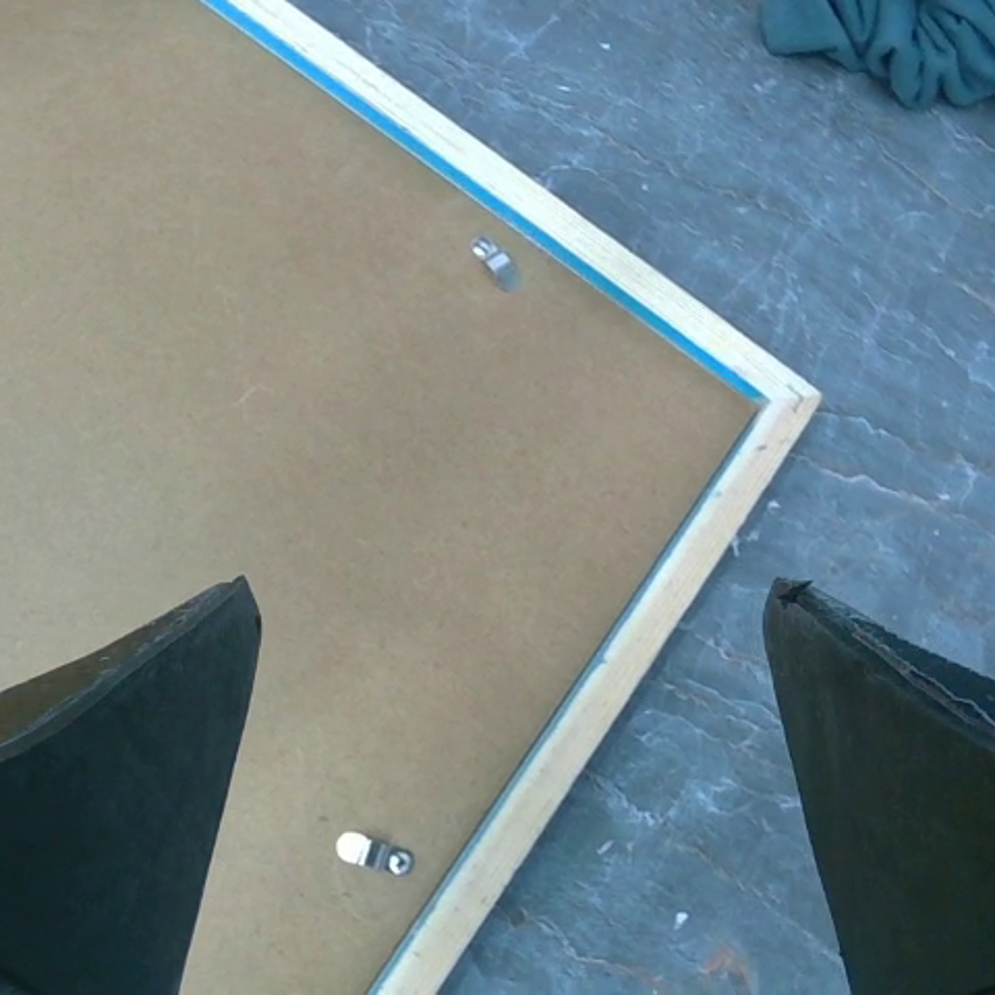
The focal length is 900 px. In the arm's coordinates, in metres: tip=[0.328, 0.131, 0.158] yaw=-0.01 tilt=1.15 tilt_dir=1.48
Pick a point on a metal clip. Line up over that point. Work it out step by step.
Metal clip: at (361, 850)
Going straight down, the gripper lands at: (438, 663)
Offset right in the image ≈ -0.021 m
Offset up in the image ≈ -0.055 m
Image right, in the arm's axes = (cos(yaw), sin(yaw)) = (cos(-0.01), sin(-0.01)) = (1.000, -0.010)
Image up, in the arm's axes = (-sin(yaw), cos(yaw)) = (0.010, 1.000)
Move = offset right × image right + offset up × image up = -0.021 × (1.000, -0.010) + (-0.055) × (0.010, 1.000) = (-0.022, -0.055) m
New position = tip + move = (0.328, 0.131) + (-0.022, -0.055) = (0.306, 0.076) m
Length of the move = √((-0.022)² + (-0.055)²) = 0.059 m
Lined up to begin with (within 0.02 m)? 0.059 ≥ 0.02, so no
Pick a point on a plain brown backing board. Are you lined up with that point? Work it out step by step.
Plain brown backing board: at (94, 353)
Going straight down, the gripper lands at: (438, 663)
Offset right in the image ≈ -0.113 m
Offset up in the image ≈ 0.096 m
Image right, in the arm's axes = (cos(yaw), sin(yaw)) = (cos(-0.01), sin(-0.01)) = (1.000, -0.010)
Image up, in the arm's axes = (-sin(yaw), cos(yaw)) = (0.010, 1.000)
Move = offset right × image right + offset up × image up = -0.113 × (1.000, -0.010) + 0.096 × (0.010, 1.000) = (-0.112, 0.097) m
New position = tip + move = (0.328, 0.131) + (-0.112, 0.097) = (0.216, 0.228) m
Length of the move = √((-0.112)² + 0.097²) = 0.148 m
Lined up (within 0.02 m)? 0.148 ≥ 0.02, so no
